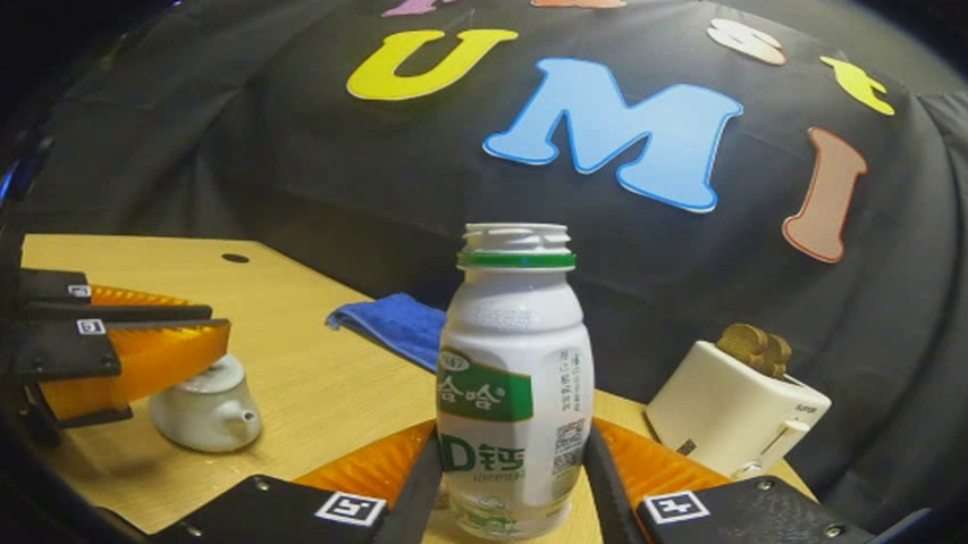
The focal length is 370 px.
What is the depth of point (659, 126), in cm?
49.8
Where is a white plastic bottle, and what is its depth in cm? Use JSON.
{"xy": [516, 370], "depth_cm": 11.1}
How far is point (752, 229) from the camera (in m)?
0.478
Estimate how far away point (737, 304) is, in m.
0.500
